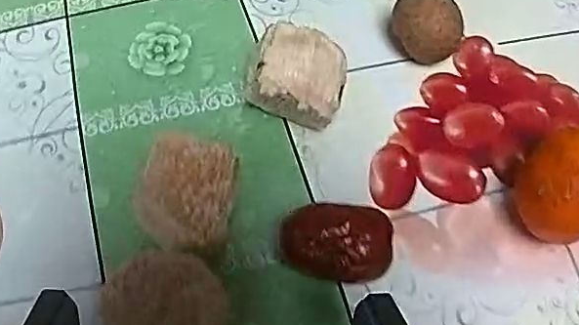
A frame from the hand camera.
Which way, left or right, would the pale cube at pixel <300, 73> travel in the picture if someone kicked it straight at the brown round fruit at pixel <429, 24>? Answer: right
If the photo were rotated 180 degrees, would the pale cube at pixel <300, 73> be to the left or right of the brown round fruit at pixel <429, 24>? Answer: right
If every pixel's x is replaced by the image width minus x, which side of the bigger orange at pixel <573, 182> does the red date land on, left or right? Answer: right
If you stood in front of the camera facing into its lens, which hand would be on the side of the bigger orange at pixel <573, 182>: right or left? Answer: left
